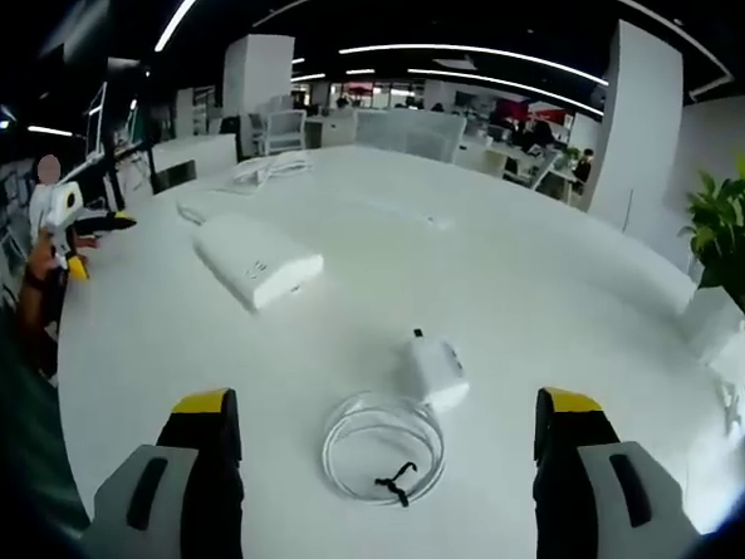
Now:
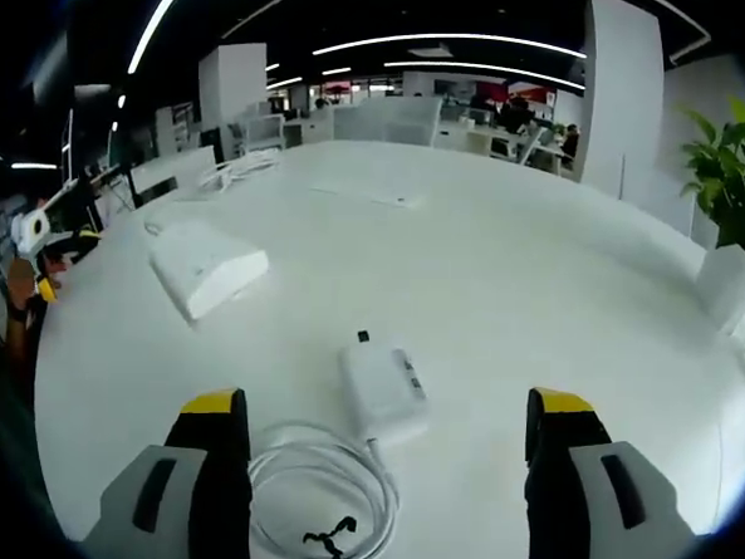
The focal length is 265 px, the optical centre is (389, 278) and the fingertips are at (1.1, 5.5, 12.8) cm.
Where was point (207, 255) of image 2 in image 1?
[268, 253]
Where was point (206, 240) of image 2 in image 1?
[261, 238]
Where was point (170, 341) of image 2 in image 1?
[230, 327]
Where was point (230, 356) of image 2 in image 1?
[294, 343]
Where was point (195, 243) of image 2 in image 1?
[249, 239]
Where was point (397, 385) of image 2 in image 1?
[446, 367]
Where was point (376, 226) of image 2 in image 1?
[412, 242]
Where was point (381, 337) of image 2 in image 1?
[430, 333]
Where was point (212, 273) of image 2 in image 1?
[278, 271]
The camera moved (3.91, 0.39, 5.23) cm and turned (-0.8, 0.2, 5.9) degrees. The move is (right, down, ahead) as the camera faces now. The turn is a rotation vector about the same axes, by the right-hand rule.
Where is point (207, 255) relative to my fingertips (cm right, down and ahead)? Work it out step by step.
In image 1: (268, 253)
Lens distortion: too large to triangulate
Depth ≈ 21.2 cm
Right of the camera ≈ -17.6 cm
Down from the camera ≈ -2.2 cm
From the fingertips = (right, down, depth) - fingertips = (-17.6, -2.2, 21.2) - (1.1, 5.5, 12.8) = (-18.7, -7.7, 8.4) cm
If I closed now, would that point be between the fingertips? no
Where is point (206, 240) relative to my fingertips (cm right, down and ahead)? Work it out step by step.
In image 1: (261, 238)
Lens distortion: too large to triangulate
Depth ≈ 23.5 cm
Right of the camera ≈ -19.8 cm
Down from the camera ≈ -4.1 cm
From the fingertips = (right, down, depth) - fingertips = (-19.8, -4.1, 23.5) - (1.1, 5.5, 12.8) = (-20.9, -9.6, 10.7) cm
If I closed now, would that point be between the fingertips? no
